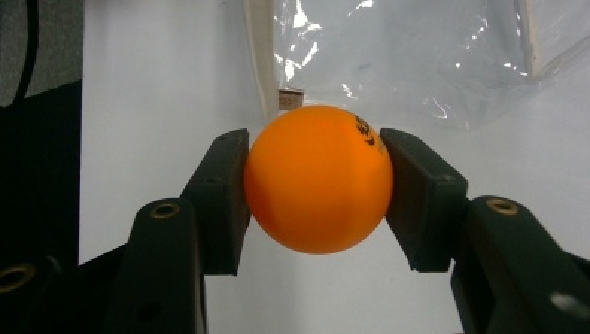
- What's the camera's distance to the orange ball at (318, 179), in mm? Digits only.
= 80
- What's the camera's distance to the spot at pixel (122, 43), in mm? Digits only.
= 292
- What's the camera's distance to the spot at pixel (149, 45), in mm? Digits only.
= 291
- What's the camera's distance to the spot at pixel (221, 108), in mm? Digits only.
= 277
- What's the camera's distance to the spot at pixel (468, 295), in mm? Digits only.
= 69
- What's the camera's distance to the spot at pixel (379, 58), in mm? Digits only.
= 279
